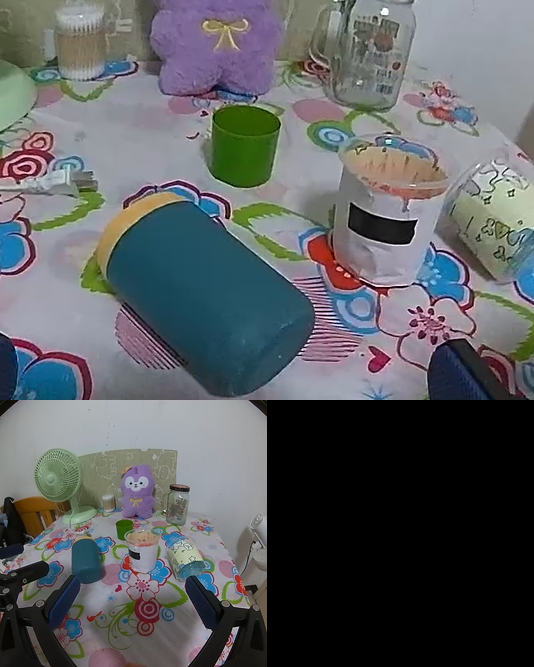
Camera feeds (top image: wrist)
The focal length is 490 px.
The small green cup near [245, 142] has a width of 5.0 centimetres.
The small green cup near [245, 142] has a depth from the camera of 34.8 centimetres.
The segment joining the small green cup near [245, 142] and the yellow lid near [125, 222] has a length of 12.8 centimetres.
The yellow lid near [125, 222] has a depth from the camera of 25.2 centimetres.
